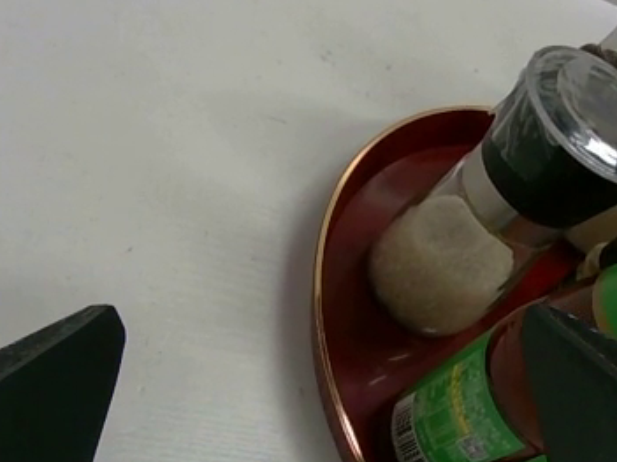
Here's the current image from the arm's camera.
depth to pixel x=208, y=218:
0.314 m
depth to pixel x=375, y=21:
0.446 m
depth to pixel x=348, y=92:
0.399 m
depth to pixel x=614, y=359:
0.103 m
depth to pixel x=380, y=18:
0.451 m
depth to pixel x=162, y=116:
0.335 m
